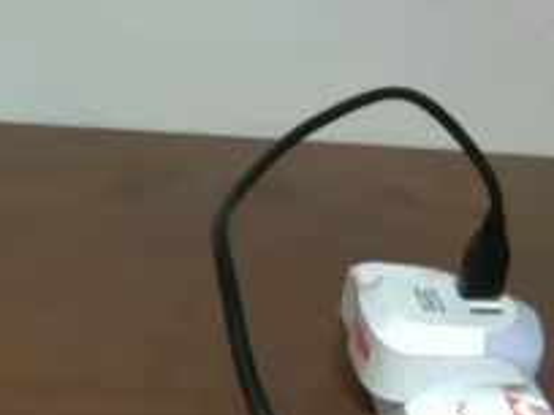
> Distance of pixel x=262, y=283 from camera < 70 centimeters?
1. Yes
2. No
1
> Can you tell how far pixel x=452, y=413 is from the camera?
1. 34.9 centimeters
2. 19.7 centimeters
1
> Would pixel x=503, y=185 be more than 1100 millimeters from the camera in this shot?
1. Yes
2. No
2
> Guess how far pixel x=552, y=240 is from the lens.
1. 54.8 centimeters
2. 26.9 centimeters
1
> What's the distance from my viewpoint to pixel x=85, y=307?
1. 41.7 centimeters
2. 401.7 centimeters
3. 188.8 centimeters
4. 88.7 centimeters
1
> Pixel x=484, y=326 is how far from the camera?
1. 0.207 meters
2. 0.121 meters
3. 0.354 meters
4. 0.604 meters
3
